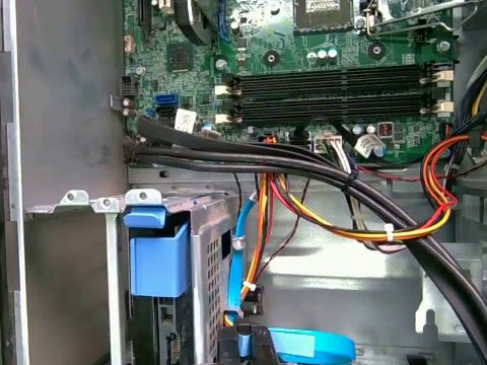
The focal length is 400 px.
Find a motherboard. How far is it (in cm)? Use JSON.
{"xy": [259, 38], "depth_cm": 30.2}
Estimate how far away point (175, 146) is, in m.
0.26
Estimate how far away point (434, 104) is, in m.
0.26
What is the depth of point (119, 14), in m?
0.33
